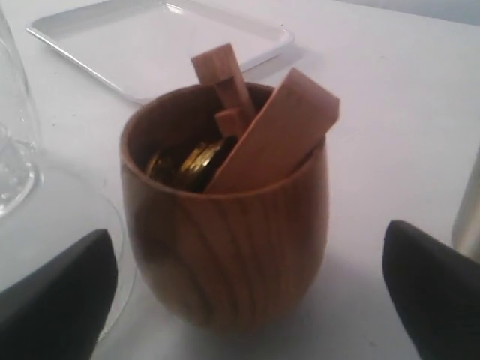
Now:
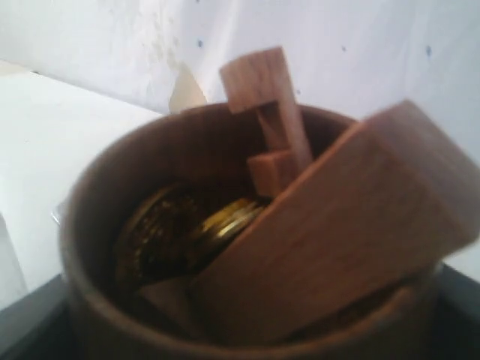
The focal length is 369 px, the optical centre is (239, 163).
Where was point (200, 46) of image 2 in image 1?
out of view
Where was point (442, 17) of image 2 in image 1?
out of view
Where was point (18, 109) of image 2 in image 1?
out of view
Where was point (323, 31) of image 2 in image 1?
out of view
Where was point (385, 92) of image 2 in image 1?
out of view
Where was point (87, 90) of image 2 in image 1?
out of view
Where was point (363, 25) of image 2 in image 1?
out of view
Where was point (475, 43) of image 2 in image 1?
out of view
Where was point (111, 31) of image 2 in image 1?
out of view
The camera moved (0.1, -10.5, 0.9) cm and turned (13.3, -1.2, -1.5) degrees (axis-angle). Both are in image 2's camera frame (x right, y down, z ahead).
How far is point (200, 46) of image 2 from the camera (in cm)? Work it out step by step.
Same point in image 1: out of view, so can't triangulate
Depth by eye ≈ 66.0 cm
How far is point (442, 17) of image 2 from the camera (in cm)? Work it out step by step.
Same point in image 1: out of view, so can't triangulate
Depth by eye ≈ 43.1 cm
